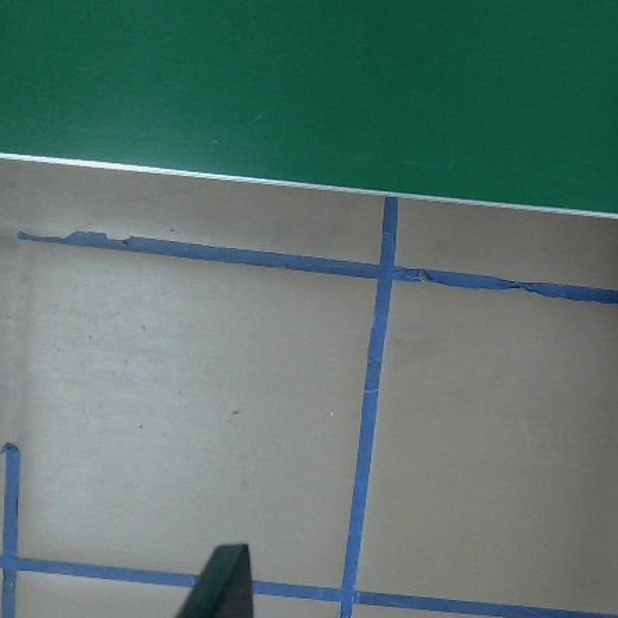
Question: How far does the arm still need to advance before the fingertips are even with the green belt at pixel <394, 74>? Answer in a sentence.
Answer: In the pointing direction, the distance still to close between the jaws and the green belt at pixel <394, 74> is 21.0 cm.

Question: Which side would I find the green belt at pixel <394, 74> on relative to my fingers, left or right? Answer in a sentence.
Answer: The green belt at pixel <394, 74> lies to the gripper's left.

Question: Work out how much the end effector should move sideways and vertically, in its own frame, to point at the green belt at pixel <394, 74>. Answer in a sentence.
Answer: The in-plane displacement from the gripper axis to the green belt at pixel <394, 74> amounts to 1.3 cm to the left and 17.6 cm up.

